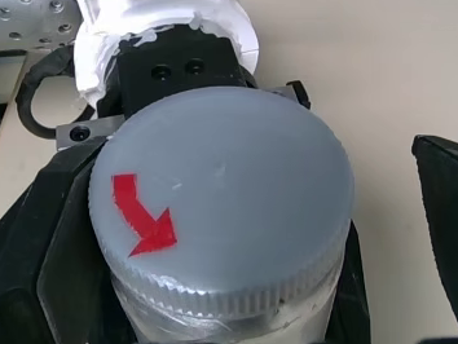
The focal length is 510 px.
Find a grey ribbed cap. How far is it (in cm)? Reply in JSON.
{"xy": [223, 204], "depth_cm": 9.3}
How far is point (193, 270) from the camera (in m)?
0.084
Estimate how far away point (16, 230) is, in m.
0.086
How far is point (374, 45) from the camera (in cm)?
37.6
